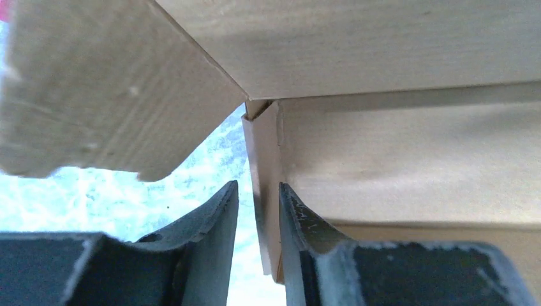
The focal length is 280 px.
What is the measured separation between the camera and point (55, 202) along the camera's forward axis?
0.778 ft

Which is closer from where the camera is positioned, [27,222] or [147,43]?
[147,43]

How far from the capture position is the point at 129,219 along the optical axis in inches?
8.91

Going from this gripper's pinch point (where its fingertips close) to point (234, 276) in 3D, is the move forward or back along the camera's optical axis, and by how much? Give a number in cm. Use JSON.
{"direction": "forward", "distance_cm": 7.7}

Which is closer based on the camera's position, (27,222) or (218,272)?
(218,272)

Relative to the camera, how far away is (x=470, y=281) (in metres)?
0.031

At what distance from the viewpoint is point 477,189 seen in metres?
0.156

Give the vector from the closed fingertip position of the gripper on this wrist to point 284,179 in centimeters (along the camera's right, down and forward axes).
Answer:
(1.5, -0.2, 2.7)

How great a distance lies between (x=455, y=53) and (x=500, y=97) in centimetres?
8.0

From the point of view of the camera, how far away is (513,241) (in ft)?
0.507

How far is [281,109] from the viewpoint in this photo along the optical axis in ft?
0.529

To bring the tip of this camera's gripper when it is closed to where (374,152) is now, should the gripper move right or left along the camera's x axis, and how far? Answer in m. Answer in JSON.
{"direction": "right", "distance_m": 0.067}

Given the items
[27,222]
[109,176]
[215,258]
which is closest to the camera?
[215,258]

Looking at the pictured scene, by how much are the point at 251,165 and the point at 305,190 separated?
0.065 metres

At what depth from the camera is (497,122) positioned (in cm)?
14.2

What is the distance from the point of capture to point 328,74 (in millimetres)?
96

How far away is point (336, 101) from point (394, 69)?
6.0 centimetres

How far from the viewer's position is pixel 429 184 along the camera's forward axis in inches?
6.35

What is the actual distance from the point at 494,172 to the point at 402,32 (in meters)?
0.127

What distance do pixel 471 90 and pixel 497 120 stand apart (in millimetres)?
22

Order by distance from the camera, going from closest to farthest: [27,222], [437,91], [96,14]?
[96,14] → [437,91] → [27,222]

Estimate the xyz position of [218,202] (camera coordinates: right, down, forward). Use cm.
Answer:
(-2.0, 1.9, 10.9)

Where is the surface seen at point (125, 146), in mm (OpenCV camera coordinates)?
(-40, -2, 75)

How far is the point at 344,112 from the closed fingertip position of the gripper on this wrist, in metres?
0.064

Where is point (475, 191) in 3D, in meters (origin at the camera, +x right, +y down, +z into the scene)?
(0.119, 0.021, 0.157)

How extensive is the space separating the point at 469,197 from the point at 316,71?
131 millimetres

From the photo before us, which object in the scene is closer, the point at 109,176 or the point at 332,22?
the point at 332,22
